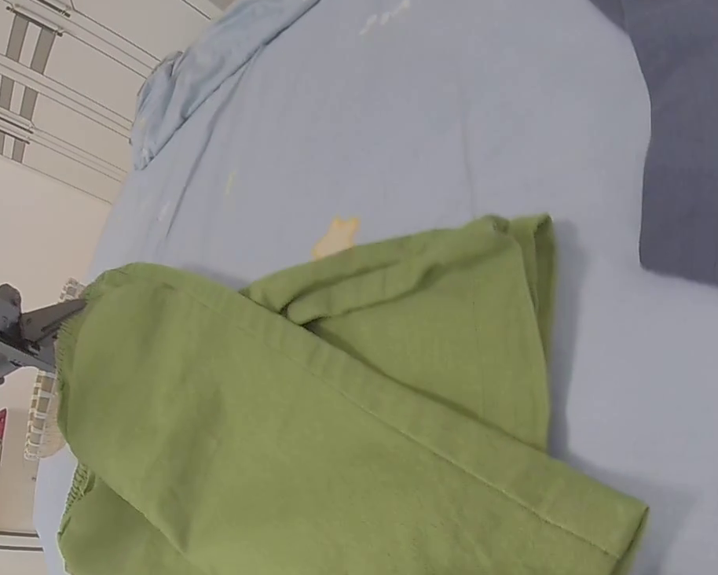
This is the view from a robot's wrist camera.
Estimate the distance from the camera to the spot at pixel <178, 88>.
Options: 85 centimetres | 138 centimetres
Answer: 85 centimetres
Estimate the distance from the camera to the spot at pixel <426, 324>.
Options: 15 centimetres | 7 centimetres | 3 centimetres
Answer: 15 centimetres
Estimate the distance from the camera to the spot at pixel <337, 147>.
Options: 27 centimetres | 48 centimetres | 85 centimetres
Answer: 27 centimetres
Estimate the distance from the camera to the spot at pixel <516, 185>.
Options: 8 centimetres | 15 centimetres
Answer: 15 centimetres
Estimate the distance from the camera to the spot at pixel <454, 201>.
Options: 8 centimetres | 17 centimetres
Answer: 17 centimetres
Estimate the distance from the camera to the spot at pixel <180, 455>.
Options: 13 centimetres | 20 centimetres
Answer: 20 centimetres
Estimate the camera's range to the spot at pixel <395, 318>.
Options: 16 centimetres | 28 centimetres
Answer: 16 centimetres
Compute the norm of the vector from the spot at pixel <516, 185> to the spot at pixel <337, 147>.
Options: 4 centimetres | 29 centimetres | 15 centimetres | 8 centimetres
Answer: 15 centimetres
